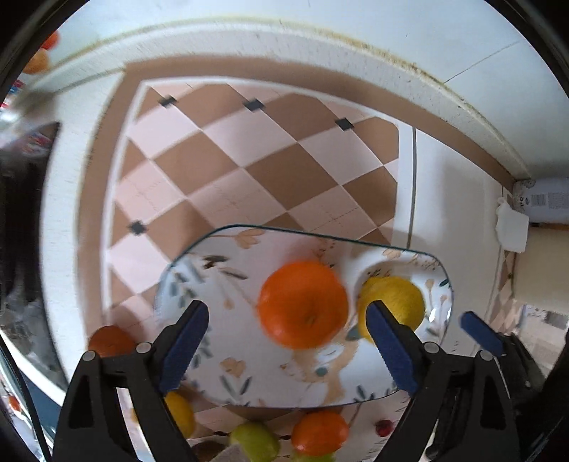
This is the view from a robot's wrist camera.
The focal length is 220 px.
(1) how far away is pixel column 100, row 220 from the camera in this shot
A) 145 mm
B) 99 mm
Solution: A
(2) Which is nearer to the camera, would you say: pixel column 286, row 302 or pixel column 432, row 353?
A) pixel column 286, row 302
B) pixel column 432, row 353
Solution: B
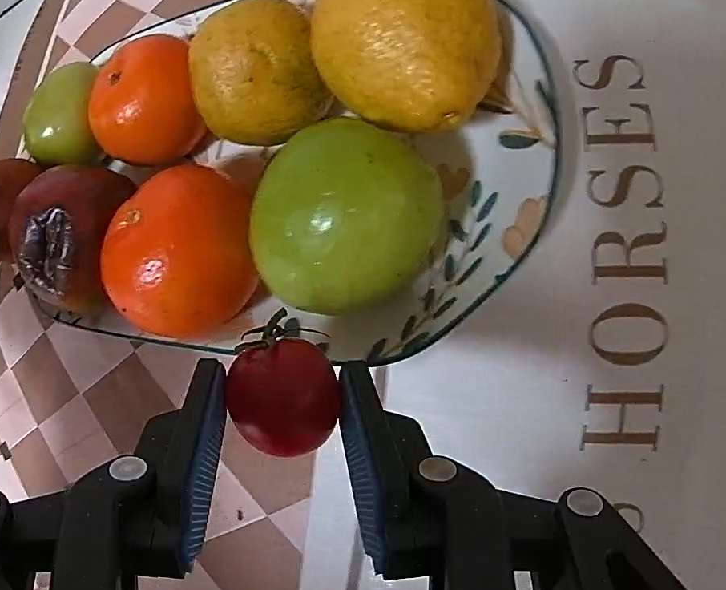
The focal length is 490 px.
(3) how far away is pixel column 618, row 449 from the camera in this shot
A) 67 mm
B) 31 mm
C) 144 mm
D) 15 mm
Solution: C
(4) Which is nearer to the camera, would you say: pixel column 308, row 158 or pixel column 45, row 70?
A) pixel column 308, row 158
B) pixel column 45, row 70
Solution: A
